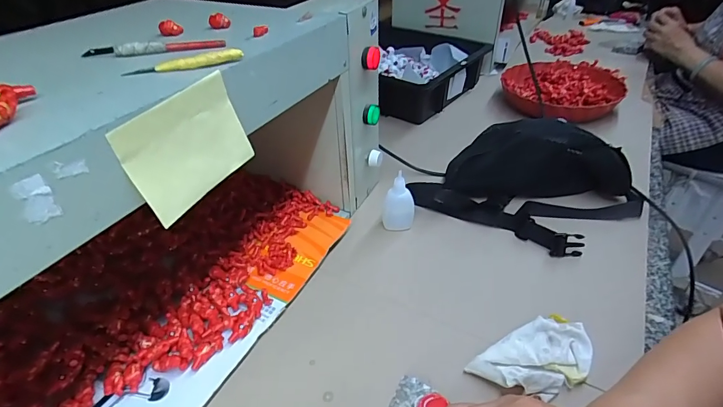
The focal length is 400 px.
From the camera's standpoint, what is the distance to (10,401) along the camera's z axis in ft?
1.233

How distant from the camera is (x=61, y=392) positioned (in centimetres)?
37.3

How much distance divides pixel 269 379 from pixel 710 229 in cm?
146.7

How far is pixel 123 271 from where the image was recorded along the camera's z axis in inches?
19.64

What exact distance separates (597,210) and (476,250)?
20.5cm

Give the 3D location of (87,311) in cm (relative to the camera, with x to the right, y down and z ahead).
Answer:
(-30.1, 11.9, 44.0)

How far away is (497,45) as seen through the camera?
1126 millimetres

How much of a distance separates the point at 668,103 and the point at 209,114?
1320 millimetres

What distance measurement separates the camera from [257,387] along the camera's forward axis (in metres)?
0.390

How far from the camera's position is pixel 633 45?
1.308 m

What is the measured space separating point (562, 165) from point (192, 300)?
548mm

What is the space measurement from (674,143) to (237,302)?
4.122 ft

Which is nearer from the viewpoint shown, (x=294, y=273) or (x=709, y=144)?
(x=294, y=273)

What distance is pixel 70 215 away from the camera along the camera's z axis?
0.234 m

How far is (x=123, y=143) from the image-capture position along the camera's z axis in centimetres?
25.0

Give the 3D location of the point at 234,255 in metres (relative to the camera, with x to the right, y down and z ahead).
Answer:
(-0.166, 0.068, 0.521)

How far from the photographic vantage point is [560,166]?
61.2cm

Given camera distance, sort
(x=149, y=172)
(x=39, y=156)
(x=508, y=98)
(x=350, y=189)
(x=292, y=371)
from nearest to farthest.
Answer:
(x=39, y=156) → (x=149, y=172) → (x=292, y=371) → (x=350, y=189) → (x=508, y=98)

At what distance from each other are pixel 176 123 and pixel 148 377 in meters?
0.265

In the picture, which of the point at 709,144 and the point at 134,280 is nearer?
the point at 134,280

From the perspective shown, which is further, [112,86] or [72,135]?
[112,86]

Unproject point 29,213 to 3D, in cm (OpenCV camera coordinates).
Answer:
(-17.8, 0.5, 21.5)

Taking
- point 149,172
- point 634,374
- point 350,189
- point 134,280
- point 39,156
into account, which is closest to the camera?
point 39,156
